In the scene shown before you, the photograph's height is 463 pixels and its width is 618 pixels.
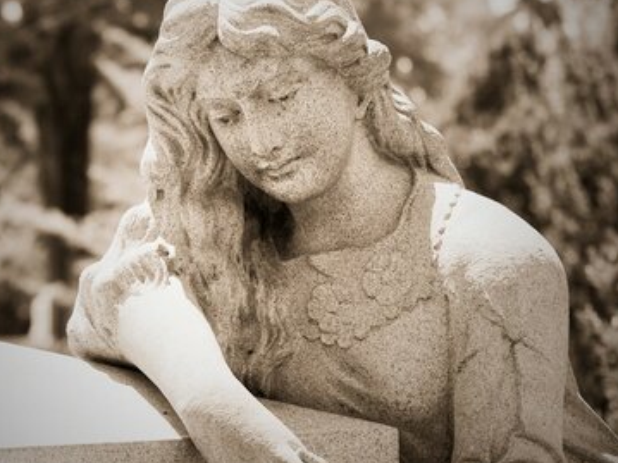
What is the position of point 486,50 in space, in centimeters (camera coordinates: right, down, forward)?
(115, -118, 791)

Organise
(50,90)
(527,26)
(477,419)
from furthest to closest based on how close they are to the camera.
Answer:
(50,90) > (527,26) > (477,419)

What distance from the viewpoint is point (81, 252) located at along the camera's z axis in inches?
362

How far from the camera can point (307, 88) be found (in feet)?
8.96

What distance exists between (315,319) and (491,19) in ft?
21.5

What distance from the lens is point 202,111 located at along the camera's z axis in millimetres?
2814

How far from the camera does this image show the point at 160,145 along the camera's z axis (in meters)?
2.89

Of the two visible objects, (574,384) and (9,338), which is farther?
(9,338)

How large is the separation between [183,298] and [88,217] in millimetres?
6102

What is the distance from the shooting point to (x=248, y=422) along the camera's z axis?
7.74 feet

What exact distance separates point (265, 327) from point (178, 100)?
60 centimetres

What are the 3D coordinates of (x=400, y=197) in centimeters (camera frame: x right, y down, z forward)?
(23, -9, 301)

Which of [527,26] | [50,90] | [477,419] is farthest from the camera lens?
[50,90]

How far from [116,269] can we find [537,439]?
1.05 metres

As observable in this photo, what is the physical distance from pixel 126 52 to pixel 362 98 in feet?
21.5

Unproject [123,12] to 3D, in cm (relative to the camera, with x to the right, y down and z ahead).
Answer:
(-140, -165, 909)

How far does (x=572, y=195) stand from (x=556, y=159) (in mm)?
266

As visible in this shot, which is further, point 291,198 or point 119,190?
point 119,190

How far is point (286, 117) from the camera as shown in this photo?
272cm

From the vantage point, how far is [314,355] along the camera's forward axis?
296cm

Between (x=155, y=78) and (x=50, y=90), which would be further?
(x=50, y=90)

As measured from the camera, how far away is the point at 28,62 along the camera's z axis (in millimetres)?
9337

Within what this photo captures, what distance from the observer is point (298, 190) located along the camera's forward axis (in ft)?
9.15
